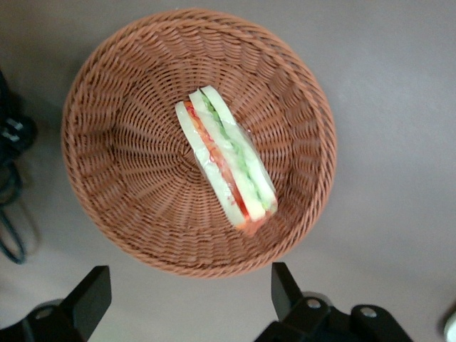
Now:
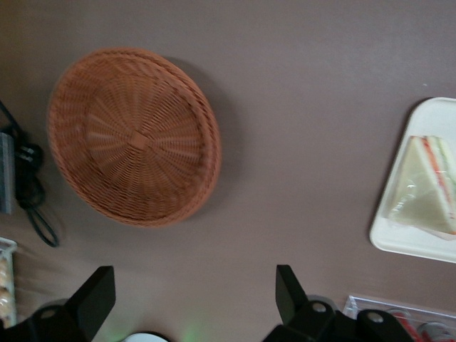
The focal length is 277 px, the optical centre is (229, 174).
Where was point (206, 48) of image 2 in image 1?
[335, 57]
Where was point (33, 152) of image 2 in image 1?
[22, 128]
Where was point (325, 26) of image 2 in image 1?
out of view
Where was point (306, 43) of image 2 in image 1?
out of view
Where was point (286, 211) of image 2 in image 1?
[353, 281]
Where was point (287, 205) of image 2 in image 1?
[358, 275]
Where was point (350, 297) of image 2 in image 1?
out of view
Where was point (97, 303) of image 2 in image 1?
on the gripper
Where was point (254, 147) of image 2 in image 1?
[347, 199]
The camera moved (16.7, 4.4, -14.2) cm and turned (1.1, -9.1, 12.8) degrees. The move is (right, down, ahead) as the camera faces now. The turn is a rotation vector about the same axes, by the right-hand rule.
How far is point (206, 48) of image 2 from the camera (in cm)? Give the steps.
Same point in image 1: (335, 57)
Lens distortion: small
With the camera's turn undone = (335, 57) rotated by (-1.1, 9.1, -12.8) degrees = (357, 29)
Shift in x = 357 - 206 = 151 px
Pixels from centre = 357 - 229 = 128 px
Depth = (focal length × move right - pixels from centre × move ahead) / shift = (277 × 16.7 - 128 × (-14.2)) / 151 = (4625.9 - (-1817.6)) / 151 = 6443.5 / 151 = 42.7 cm
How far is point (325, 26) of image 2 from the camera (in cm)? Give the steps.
Same point in image 1: out of view, so can't triangulate
Depth by eye ≈ 39.2 cm
